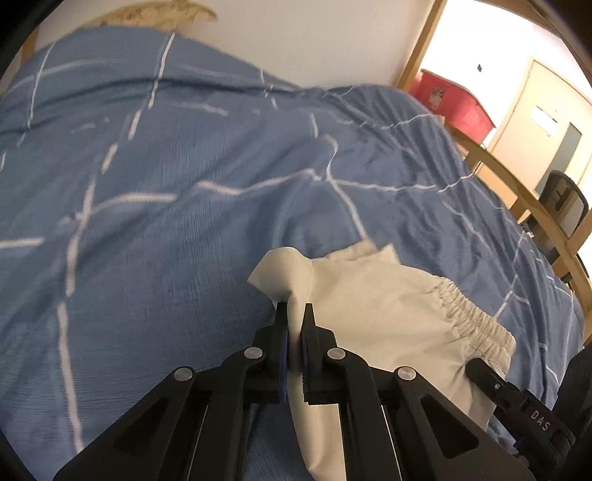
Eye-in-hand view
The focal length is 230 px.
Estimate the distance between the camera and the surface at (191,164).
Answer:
approximately 8.0 inches
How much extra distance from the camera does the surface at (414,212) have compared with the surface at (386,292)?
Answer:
approximately 7.5 inches
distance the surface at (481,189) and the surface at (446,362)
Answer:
approximately 29.3 inches
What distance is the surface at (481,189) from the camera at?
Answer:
approximately 22.3 inches
